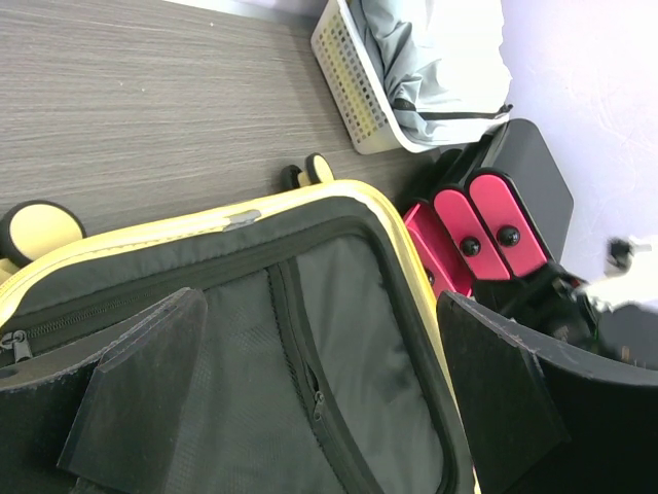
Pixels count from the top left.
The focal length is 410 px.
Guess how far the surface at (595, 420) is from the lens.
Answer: Around 65mm.
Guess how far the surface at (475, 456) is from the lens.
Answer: Around 115mm.
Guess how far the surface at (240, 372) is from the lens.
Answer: Around 332mm.
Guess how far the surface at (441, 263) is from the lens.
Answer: Around 670mm.
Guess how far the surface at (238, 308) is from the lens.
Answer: Around 340mm.
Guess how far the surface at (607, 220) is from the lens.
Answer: Around 666mm.
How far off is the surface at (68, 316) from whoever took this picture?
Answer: 241mm from the camera.
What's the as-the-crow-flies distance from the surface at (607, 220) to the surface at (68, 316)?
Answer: Somewhere around 757mm.
